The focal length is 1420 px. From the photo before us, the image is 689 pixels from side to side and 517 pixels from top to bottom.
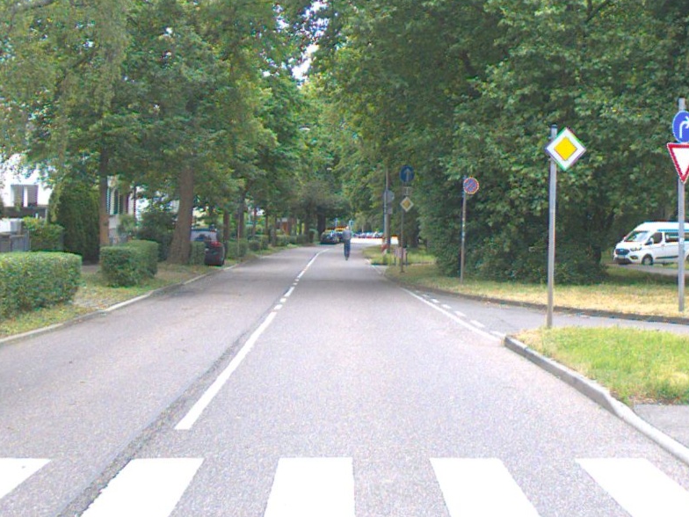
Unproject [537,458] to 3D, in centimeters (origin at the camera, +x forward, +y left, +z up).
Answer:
(972, -133, -131)

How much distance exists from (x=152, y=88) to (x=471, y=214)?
1032 centimetres

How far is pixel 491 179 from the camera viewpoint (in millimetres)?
41053

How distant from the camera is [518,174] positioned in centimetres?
3797

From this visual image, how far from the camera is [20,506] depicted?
799cm

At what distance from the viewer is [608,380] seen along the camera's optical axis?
13.3m

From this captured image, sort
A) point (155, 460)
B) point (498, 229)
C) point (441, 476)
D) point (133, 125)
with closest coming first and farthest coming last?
point (441, 476), point (155, 460), point (133, 125), point (498, 229)

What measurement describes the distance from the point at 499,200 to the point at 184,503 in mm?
32108

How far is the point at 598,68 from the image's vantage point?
4152 centimetres

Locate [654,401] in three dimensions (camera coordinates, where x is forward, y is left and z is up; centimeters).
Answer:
(1231, -271, -119)

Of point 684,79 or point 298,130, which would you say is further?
point 298,130

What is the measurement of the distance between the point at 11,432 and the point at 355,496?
143 inches

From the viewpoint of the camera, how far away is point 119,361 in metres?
16.9

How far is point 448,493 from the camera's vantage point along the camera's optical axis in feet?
27.8

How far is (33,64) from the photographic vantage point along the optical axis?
2957 cm

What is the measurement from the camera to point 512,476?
358 inches

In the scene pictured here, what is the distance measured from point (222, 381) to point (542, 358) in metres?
4.09

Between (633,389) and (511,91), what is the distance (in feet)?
85.9

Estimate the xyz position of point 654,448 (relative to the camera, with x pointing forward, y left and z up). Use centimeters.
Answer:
(1019, -224, -132)

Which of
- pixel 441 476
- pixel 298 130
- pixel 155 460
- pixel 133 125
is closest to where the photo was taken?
pixel 441 476

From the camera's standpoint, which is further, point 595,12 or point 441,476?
point 595,12

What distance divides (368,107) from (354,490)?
45379mm

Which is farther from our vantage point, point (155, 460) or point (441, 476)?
point (155, 460)
